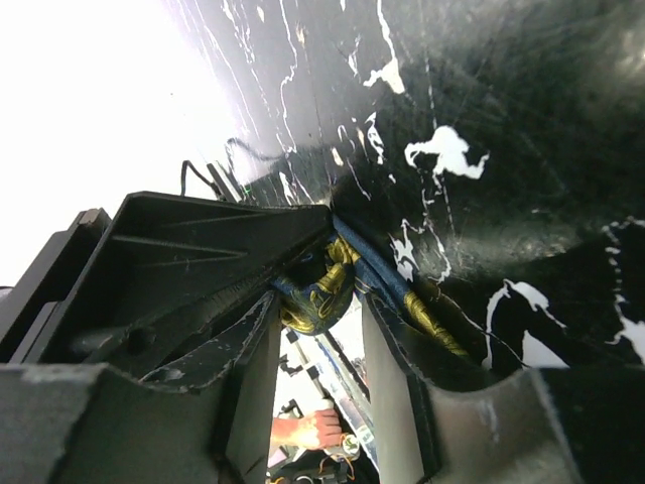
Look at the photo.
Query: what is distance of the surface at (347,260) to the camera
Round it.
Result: 6 inches.
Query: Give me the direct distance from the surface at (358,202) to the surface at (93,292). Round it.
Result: 4 inches.
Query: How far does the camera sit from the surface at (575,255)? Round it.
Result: 2 inches.
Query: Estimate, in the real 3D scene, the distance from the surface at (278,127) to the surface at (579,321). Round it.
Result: 5 inches.
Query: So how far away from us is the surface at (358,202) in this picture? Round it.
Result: 5 inches.
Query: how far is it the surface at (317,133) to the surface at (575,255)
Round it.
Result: 4 inches.
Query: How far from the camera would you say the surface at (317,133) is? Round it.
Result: 5 inches.
